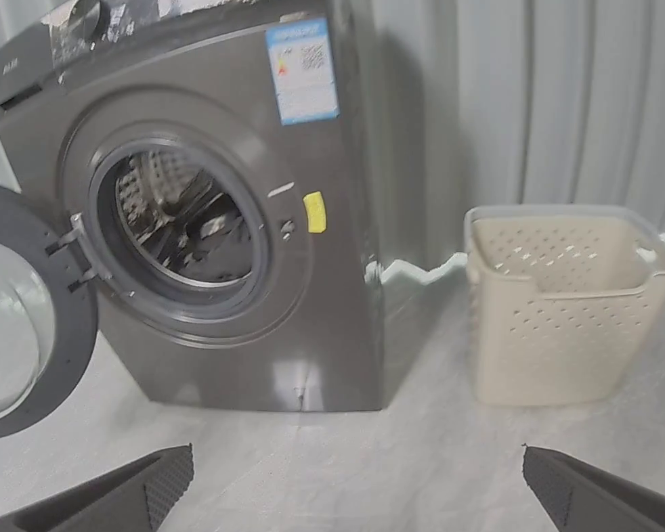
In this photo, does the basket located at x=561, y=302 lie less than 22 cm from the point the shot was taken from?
No.
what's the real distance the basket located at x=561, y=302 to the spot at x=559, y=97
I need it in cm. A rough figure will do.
65
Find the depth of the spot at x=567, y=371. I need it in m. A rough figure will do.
0.57
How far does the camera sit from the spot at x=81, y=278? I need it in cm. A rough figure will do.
54
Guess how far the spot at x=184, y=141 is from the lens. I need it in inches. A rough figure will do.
17
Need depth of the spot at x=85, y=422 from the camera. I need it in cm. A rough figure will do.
80
